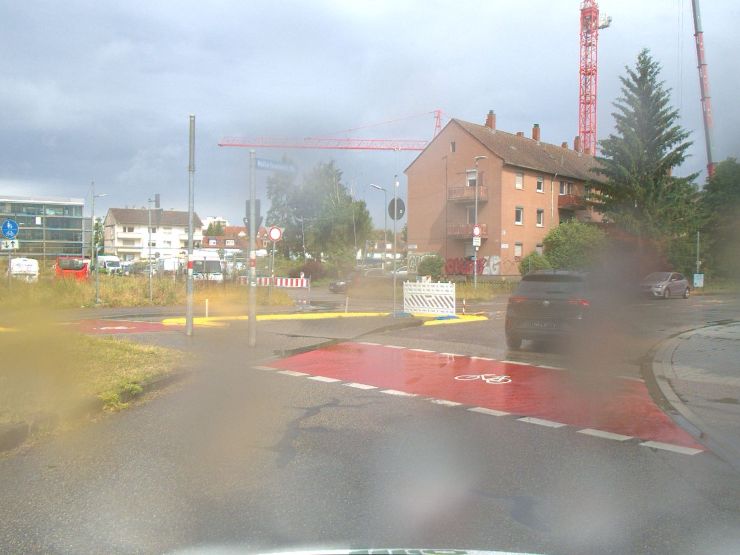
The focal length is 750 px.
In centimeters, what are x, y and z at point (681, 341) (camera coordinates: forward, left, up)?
(1662, -692, -135)

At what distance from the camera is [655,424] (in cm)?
784

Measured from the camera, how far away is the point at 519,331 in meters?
14.0

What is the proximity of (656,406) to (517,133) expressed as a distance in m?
65.4

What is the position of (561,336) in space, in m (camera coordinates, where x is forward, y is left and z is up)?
(13.71, -3.51, -1.04)

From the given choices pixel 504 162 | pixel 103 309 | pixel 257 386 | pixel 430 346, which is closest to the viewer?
pixel 257 386

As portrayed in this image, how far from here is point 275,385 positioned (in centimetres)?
972

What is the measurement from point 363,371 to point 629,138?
54.4 meters

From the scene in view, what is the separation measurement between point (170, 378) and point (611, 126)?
186 feet

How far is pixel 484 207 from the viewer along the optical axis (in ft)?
194

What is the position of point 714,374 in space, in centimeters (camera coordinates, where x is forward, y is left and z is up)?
(1160, -535, -143)

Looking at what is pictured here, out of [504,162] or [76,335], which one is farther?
[504,162]

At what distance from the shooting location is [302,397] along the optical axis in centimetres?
891

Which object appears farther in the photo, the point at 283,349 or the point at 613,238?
the point at 613,238

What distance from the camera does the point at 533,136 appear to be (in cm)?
7030

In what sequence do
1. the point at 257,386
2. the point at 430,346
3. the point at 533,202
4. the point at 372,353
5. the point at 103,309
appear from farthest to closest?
the point at 533,202, the point at 103,309, the point at 430,346, the point at 372,353, the point at 257,386

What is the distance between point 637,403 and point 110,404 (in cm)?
604

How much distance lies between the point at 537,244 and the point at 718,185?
1119 inches

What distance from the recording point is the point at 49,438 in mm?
6499

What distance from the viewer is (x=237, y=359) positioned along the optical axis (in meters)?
11.6

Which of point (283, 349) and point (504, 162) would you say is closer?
point (283, 349)

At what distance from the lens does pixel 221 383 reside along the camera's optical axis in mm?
9743

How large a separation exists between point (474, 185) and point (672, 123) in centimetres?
1632
